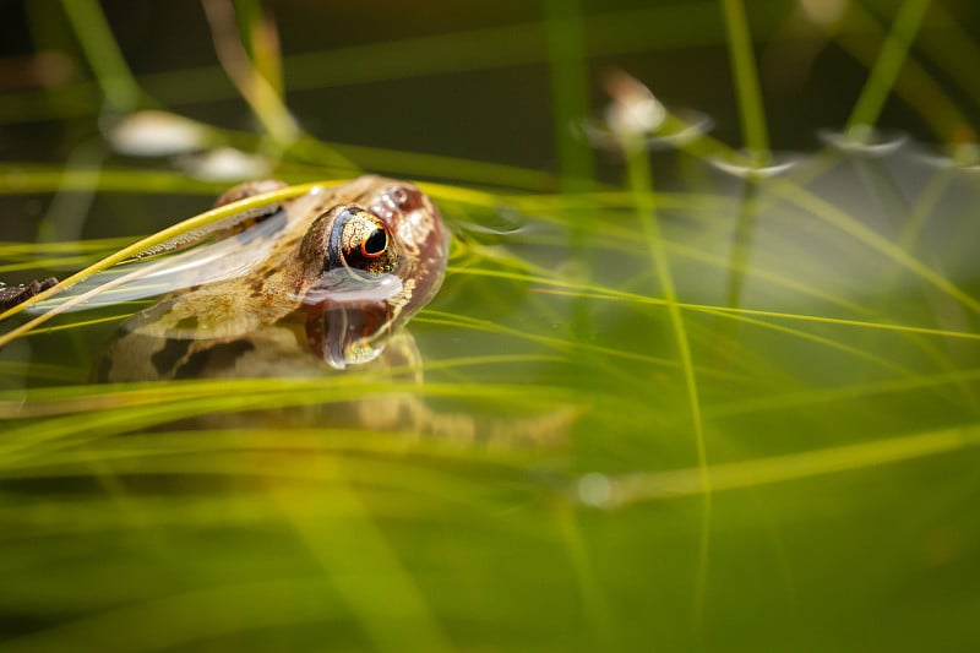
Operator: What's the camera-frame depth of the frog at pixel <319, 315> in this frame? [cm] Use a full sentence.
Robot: The frog at pixel <319, 315> lies at roughly 15.2 cm from the camera.
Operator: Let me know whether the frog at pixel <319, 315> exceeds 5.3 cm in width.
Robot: no
